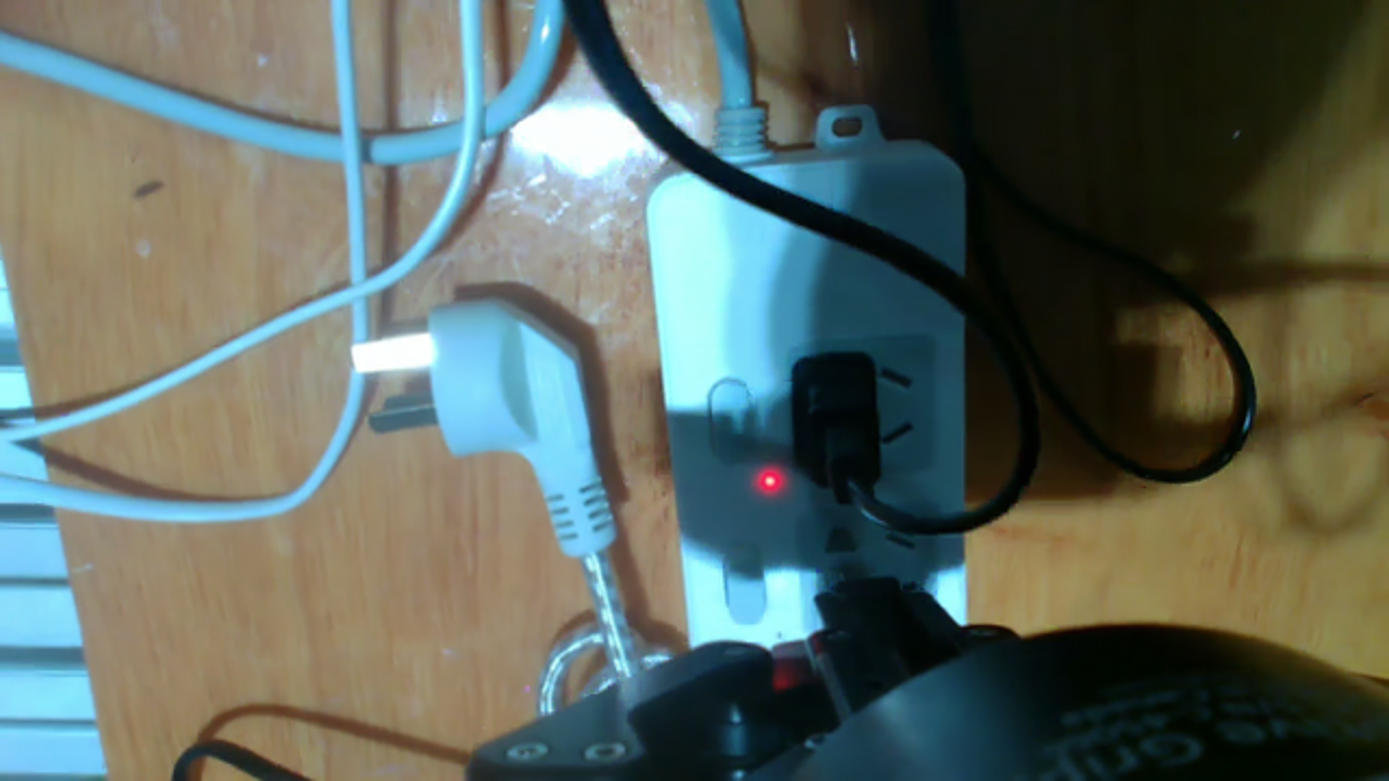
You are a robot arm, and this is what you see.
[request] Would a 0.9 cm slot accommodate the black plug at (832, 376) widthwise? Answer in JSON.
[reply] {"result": false}
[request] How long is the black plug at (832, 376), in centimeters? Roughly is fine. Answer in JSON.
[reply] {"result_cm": 3}
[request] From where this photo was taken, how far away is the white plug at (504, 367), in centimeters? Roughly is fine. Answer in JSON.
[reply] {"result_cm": 22}
